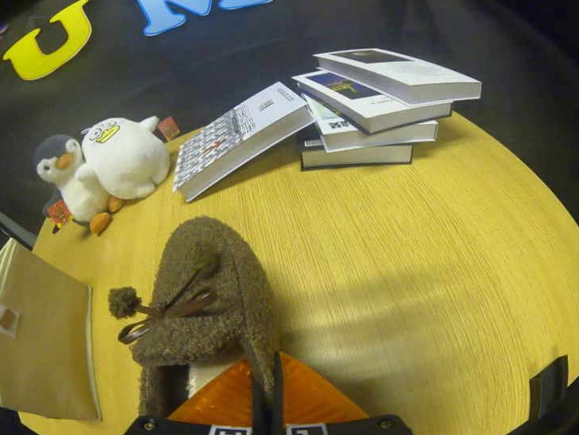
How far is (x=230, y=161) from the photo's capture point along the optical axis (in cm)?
36.8

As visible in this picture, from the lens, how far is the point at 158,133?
0.466 m

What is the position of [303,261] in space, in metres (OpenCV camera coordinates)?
(0.016, 0.054, 0.282)

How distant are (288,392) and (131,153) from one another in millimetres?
474

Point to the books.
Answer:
(380, 109)

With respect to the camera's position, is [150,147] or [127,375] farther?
[150,147]

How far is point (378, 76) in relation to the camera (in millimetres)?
294

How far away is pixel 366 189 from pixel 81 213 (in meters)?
0.502

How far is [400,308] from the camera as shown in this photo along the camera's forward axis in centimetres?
22.1

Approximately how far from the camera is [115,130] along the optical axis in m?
0.390

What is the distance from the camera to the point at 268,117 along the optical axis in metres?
0.354

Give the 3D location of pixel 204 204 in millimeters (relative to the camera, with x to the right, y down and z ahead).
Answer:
(-130, -26, 390)

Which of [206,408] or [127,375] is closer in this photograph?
[206,408]

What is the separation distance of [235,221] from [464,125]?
443 millimetres

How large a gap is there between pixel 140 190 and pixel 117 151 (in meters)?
0.102

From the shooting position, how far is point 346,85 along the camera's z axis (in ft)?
1.163

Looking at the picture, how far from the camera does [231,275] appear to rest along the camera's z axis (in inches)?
5.73

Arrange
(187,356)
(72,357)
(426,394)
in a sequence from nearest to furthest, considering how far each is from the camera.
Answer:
1. (187,356)
2. (426,394)
3. (72,357)
